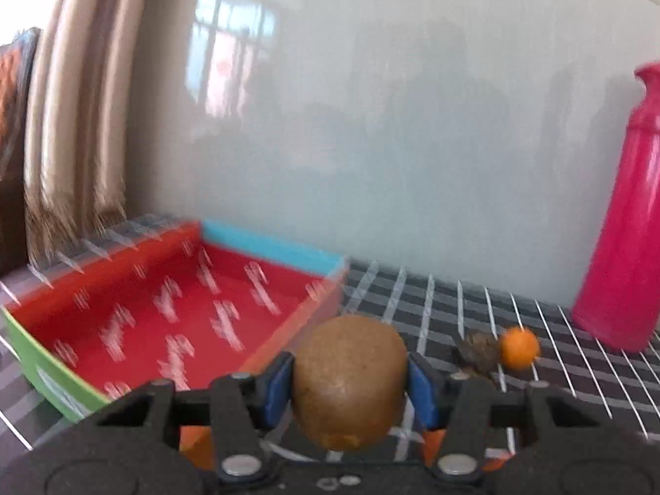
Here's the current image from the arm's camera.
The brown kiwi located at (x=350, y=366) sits 11.1 centimeters from the camera.
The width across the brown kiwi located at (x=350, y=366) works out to 3.7 centimeters.
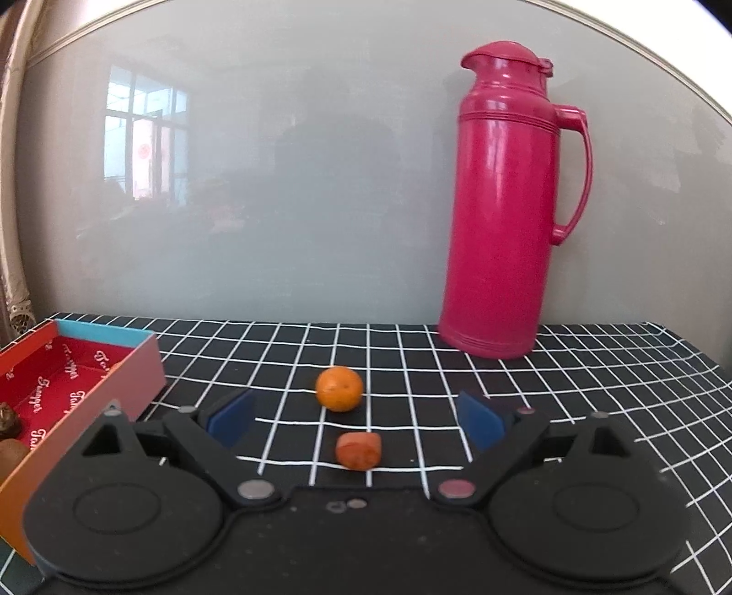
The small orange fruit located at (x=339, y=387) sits 26.9 centimeters from the camera.
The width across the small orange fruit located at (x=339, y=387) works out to 3.9 centimeters.
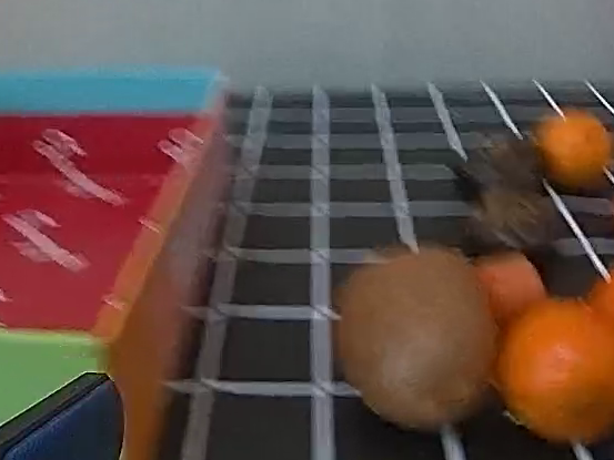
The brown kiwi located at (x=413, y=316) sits 23.5 centimeters from the camera.
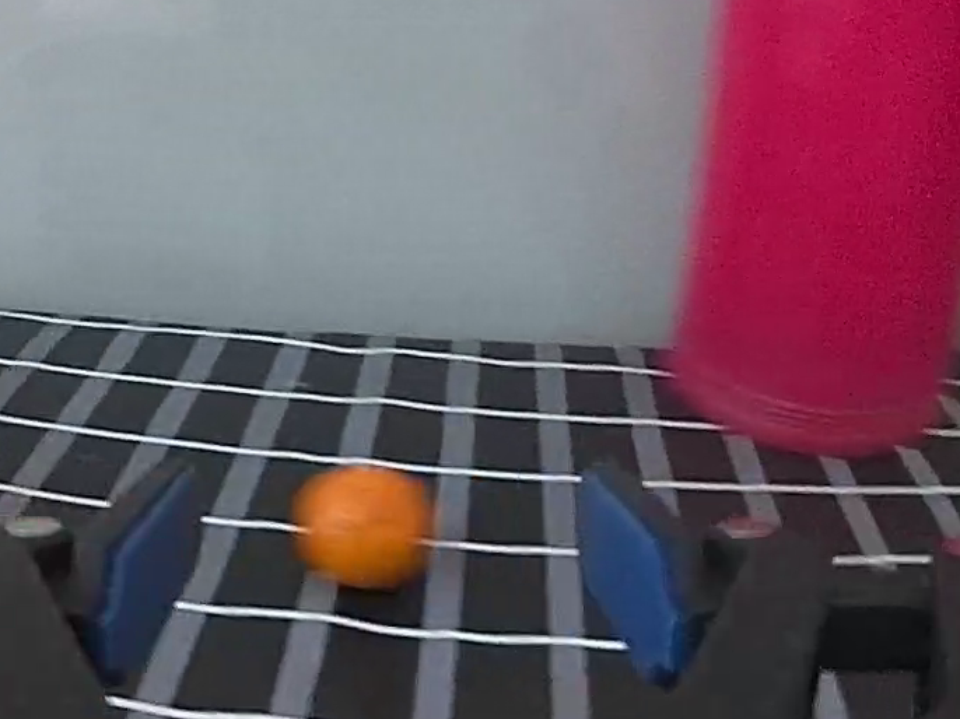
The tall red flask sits 36.1 centimeters from the camera.
